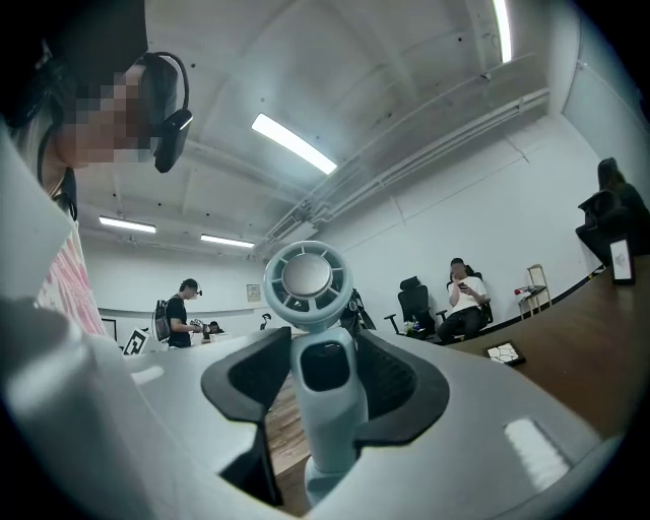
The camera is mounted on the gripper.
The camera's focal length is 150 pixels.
Work out whether point [247, 163] or point [255, 273] is the more distant one. Tell me briefly.
It's point [255, 273].
At what distance from the camera does point [246, 325] appear? I need it in meters. Tell me briefly.
Roughly 3.93m.
Figure out the depth difference between point [369, 258] and the closer point [366, 189]
I need it in meters. Tell me briefly.
About 0.46m.
